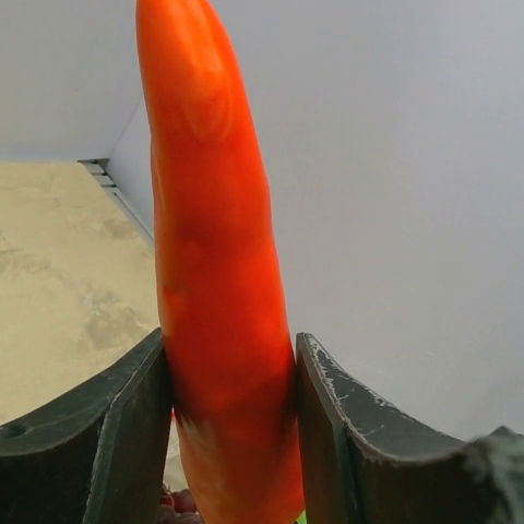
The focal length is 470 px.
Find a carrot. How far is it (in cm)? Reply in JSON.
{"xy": [219, 281], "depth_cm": 10.0}
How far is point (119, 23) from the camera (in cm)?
62.4
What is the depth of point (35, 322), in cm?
48.8
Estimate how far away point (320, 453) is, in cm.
8.7
